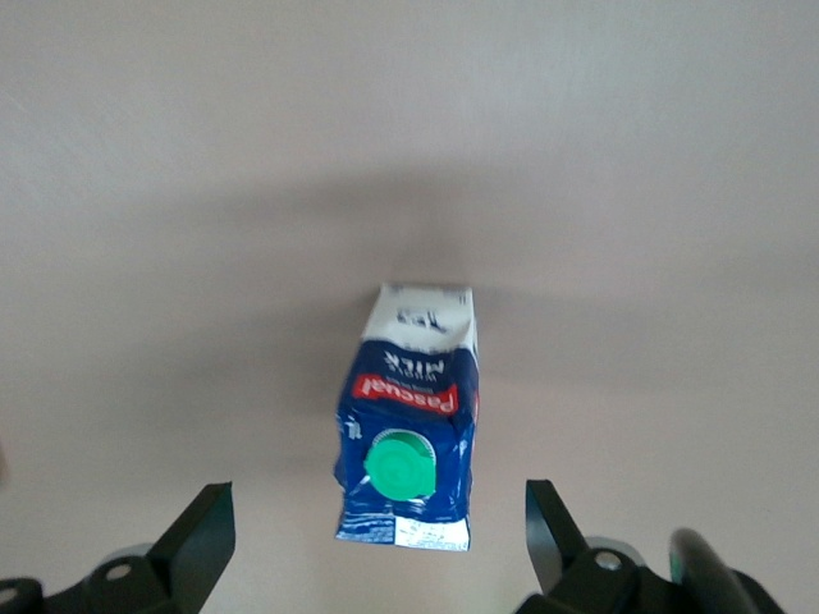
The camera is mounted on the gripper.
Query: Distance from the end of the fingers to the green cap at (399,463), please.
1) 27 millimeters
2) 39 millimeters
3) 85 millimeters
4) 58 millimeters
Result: 3) 85 millimeters
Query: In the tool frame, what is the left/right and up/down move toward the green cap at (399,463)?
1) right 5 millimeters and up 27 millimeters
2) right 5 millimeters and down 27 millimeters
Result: 2) right 5 millimeters and down 27 millimeters
